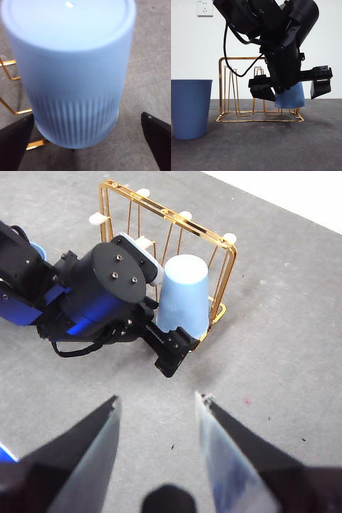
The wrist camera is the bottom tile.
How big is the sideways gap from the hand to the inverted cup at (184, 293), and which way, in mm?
Right by 23 mm
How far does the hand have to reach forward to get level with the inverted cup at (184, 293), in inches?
10.9 in
